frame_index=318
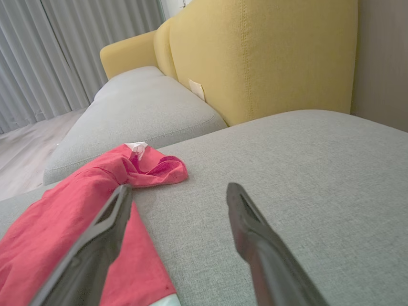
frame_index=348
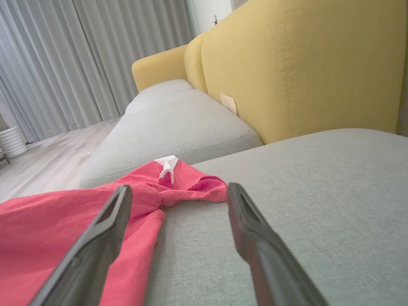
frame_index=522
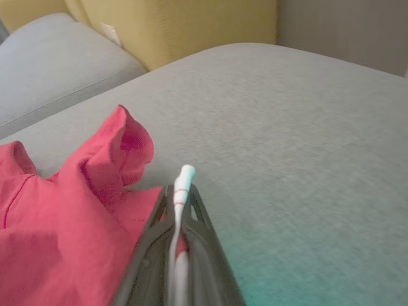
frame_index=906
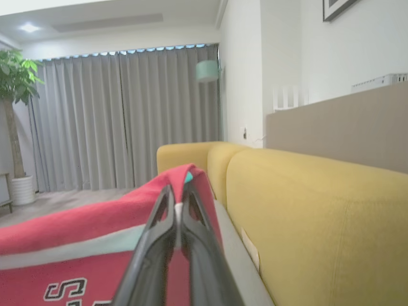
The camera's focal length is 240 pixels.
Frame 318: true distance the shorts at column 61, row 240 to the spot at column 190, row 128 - 50.8 cm
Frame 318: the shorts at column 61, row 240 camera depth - 17.5 cm
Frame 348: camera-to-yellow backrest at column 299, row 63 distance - 54.6 cm
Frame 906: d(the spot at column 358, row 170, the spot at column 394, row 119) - 21.1 cm
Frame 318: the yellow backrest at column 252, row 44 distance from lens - 55.2 cm
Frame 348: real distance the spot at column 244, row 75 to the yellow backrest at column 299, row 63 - 23.6 cm
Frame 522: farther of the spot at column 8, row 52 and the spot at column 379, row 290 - the spot at column 8, row 52
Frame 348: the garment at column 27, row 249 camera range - 20.1 cm
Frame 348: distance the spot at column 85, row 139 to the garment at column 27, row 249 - 287.3 cm
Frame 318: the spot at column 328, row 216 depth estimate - 22.4 cm
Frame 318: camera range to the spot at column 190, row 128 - 65.8 cm
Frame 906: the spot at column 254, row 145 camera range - 198.8 cm
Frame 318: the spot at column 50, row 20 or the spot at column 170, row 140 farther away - the spot at column 50, row 20
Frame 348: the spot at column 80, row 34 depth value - 324.6 cm
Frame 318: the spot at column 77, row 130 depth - 79.0 cm
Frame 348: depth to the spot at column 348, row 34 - 53.4 cm
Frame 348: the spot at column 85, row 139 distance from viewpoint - 275.8 cm
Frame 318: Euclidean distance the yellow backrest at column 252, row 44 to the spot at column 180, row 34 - 69.7 cm
